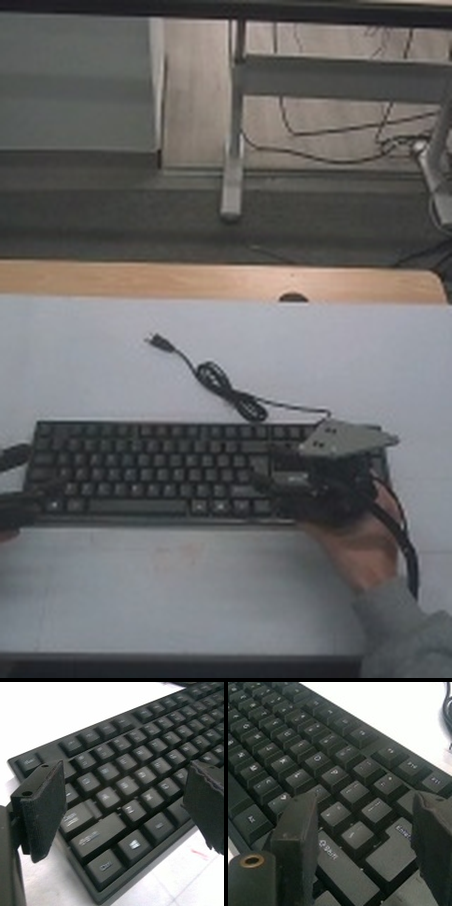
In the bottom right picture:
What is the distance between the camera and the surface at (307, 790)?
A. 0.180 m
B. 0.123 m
A
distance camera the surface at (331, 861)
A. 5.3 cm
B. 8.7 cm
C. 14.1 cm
C
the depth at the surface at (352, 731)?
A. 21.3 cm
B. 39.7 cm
A
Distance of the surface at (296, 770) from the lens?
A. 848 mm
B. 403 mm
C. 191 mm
C
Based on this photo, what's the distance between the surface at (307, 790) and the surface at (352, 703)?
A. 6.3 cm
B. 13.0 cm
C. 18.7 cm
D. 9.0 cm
B
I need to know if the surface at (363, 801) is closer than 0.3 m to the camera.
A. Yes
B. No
A
